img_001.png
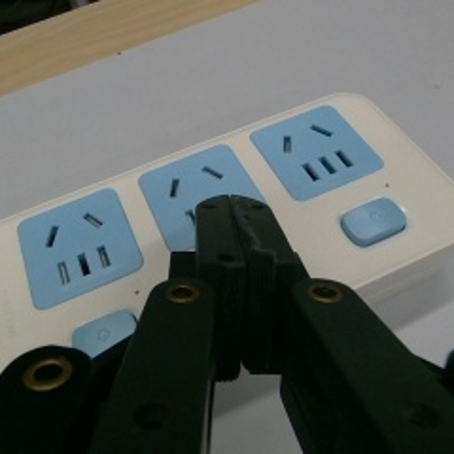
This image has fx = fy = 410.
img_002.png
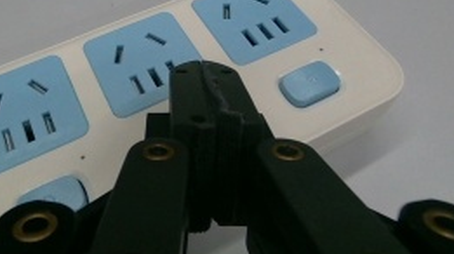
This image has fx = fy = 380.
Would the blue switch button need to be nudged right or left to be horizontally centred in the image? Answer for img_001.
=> left
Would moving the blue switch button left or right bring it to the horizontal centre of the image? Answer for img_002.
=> left
